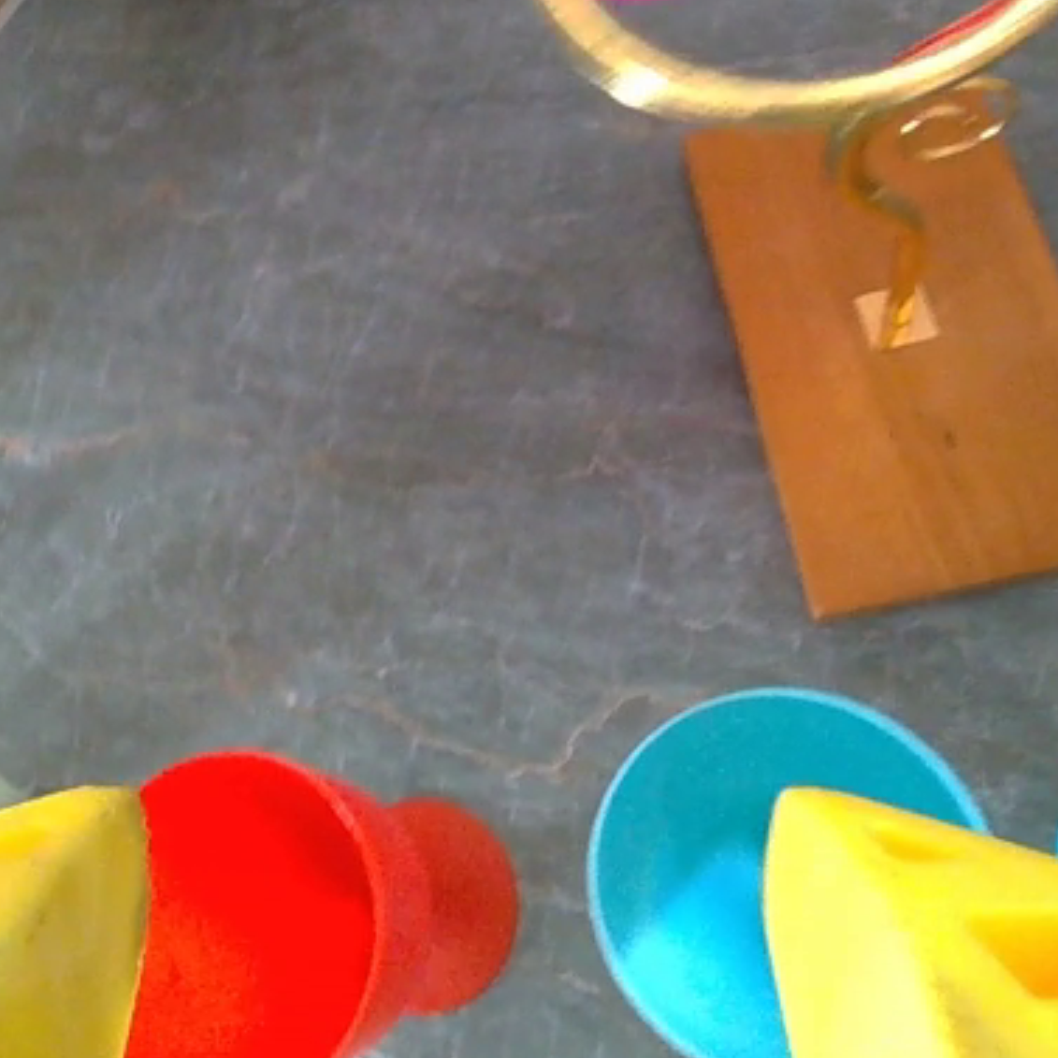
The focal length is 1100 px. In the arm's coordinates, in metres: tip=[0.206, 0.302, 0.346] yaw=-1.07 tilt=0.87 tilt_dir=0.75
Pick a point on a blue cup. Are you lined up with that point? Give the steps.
Blue cup: at (677, 846)
Where the gripper would land if lowered straight down: (695, 861)
Error right in the image ≈ -0.004 m
Error up in the image ≈ 0.003 m
Image right, in the arm's axes = (cos(yaw), sin(yaw)) = (cos(-1.07), sin(-1.07)) = (0.480, -0.877)
Image up, in the arm's axes = (-sin(yaw), cos(yaw)) = (0.877, 0.480)
Move = error right * image right + error up * image up = -0.004 * (0.480, -0.877) + 0.003 * (0.877, 0.480) = (0.001, 0.005) m
Goal = tip + move = (0.206, 0.302) + (0.001, 0.005) = (0.207, 0.307) m
Distance to move = sqrt(0.001^2 + 0.005^2) = 0.005 m
Lined up (within 0.02 m)? 0.005 < 0.02, so yes
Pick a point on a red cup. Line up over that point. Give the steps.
Red cup: at (321, 913)
Where the gripper would land if lowered straight down: (695, 861)
Error right in the image ≈ -0.107 m
Error up in the image ≈ -0.014 m
Image right, in the arm's axes = (cos(yaw), sin(yaw)) = (cos(-1.07), sin(-1.07)) = (0.480, -0.877)
Image up, in the arm's axes = (-sin(yaw), cos(yaw)) = (0.877, 0.480)
Move = error right * image right + error up * image up = -0.107 * (0.480, -0.877) + (-0.014) * (0.877, 0.480) = (-0.064, 0.087) m
Goal = tip + move = (0.206, 0.302) + (-0.064, 0.087) = (0.142, 0.389) m
Distance to move = sqrt((-0.064)^2 + 0.087^2) = 0.108 m
Already lined up (within 0.02 m)? 0.108 >= 0.02, so no
